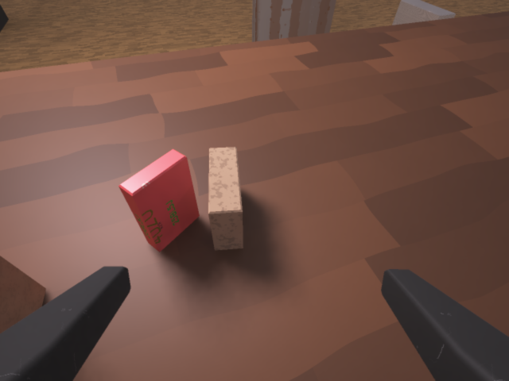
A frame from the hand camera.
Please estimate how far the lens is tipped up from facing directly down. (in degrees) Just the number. 42
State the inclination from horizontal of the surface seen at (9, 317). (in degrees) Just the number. 90
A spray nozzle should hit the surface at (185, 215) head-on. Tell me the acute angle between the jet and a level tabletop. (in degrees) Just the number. 0
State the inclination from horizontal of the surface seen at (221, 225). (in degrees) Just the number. 90
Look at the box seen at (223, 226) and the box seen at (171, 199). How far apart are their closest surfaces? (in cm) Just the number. 1.0
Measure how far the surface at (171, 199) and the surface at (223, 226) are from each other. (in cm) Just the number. 3.1
